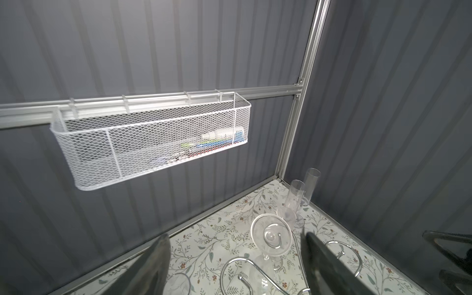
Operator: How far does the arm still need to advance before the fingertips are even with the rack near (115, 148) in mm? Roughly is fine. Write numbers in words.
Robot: two hundred three millimetres
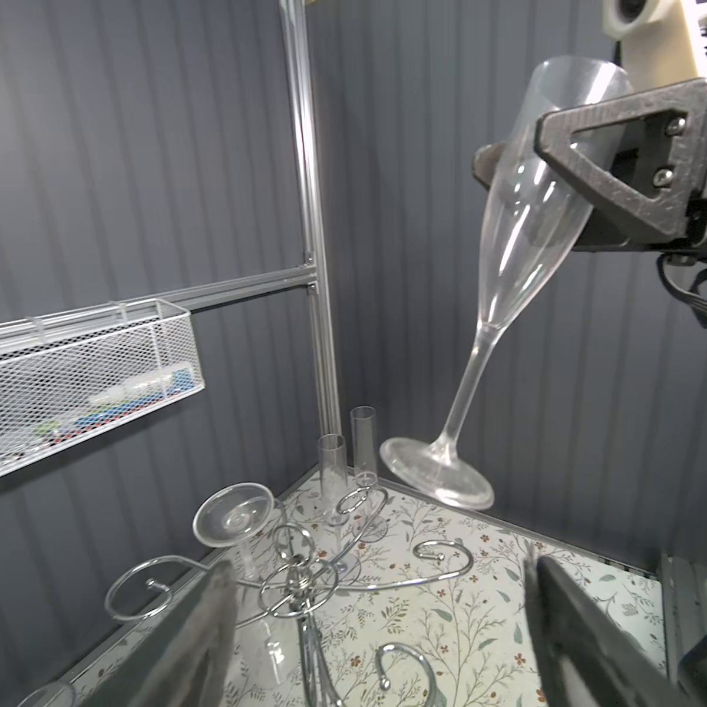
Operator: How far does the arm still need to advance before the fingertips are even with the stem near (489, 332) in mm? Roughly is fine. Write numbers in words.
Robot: one hundred forty-one millimetres
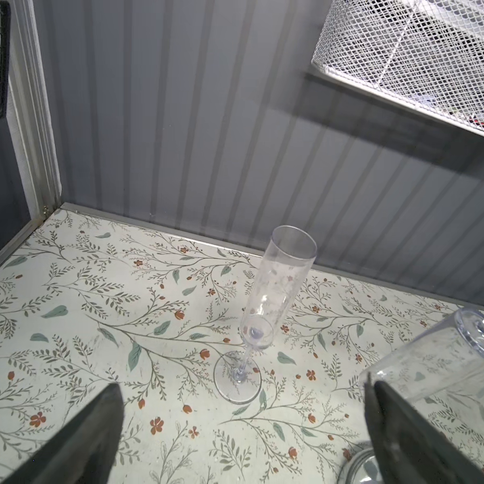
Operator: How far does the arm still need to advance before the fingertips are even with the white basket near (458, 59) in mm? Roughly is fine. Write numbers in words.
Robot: three hundred twenty millimetres
